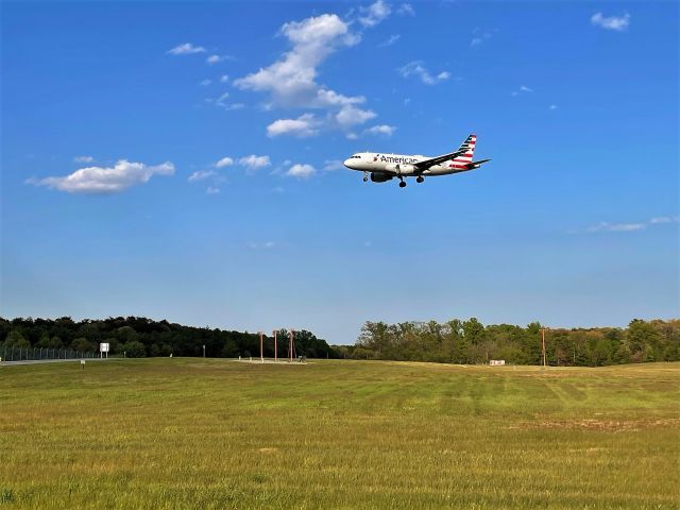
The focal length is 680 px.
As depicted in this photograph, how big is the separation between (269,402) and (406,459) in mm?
21421

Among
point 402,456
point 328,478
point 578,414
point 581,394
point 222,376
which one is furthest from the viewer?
point 222,376

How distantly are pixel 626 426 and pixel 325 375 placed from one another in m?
50.7

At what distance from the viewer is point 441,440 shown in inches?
875

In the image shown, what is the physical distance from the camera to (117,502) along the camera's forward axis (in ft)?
35.1

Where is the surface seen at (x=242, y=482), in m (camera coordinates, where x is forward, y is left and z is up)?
(13.44, 1.93, -4.53)

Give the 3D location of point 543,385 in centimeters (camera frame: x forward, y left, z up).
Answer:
(6294, -1894, -1211)

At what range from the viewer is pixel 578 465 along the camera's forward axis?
1688 cm

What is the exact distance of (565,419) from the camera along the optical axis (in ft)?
99.6

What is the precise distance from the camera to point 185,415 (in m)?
29.3

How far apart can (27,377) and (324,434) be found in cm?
4774

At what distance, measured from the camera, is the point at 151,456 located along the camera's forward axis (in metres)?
17.2

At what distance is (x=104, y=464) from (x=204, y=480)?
10.6 ft

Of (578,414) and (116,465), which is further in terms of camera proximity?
(578,414)

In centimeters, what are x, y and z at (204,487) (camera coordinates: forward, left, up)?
(1252, 251, -430)

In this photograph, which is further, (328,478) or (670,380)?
(670,380)

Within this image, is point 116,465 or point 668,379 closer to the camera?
point 116,465

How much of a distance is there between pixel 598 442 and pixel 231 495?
47.6 ft

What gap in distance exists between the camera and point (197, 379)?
198 ft

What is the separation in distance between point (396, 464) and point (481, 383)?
1989 inches

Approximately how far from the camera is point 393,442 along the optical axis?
21391mm

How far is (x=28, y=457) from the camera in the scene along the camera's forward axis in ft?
54.8

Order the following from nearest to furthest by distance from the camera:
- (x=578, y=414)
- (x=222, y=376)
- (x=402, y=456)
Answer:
1. (x=402, y=456)
2. (x=578, y=414)
3. (x=222, y=376)
